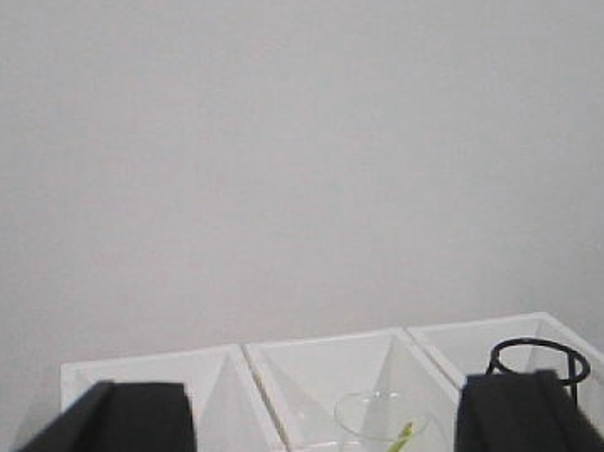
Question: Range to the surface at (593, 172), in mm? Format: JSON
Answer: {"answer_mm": 869}

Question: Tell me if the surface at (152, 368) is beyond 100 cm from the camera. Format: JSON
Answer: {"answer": false}

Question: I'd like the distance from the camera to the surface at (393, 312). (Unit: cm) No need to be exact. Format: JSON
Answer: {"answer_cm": 86}

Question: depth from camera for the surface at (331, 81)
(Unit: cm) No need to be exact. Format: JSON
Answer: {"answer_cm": 76}

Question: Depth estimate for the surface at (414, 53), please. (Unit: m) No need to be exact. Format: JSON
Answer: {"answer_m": 0.78}

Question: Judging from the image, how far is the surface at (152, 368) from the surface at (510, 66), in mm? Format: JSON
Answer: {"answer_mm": 443}

